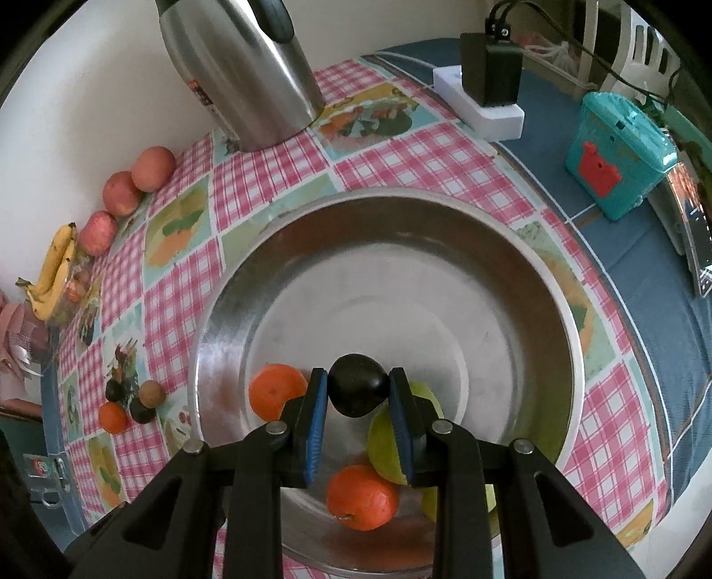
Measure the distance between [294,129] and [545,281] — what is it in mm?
273

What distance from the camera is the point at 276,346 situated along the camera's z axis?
0.179 m

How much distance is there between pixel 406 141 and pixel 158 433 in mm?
350

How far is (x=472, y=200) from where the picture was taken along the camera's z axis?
175 mm

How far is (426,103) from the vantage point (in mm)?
217

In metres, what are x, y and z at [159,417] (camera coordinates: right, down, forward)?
(-0.181, 0.103, 0.190)

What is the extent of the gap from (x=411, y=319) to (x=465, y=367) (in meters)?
0.044

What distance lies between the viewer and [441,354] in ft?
0.501

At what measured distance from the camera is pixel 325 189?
20.9 centimetres

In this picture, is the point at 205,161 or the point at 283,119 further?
the point at 205,161

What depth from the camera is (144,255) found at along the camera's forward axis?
0.842ft

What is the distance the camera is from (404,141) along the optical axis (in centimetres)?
20.7

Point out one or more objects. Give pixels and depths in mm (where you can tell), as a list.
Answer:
- bowl [511,250]: 128 mm
- dark round fruit [358,390]: 110 mm
- black adapter [487,89]: 147 mm
- teal box [618,152]

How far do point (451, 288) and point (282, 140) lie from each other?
0.776 ft

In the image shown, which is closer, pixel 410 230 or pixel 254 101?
pixel 410 230

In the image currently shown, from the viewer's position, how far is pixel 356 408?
0.112 m

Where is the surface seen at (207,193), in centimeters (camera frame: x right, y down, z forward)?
(-16.6, -12.7, 25.5)

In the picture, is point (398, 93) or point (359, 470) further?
point (398, 93)
